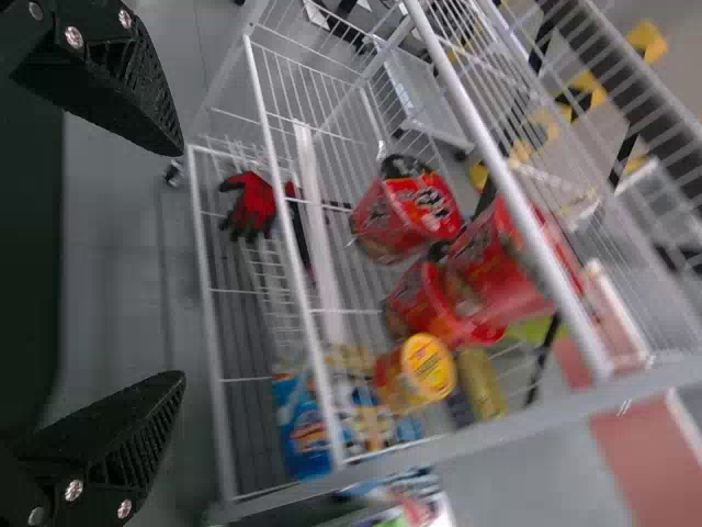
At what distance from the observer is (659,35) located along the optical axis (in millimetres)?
1461

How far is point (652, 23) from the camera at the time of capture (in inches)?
56.58
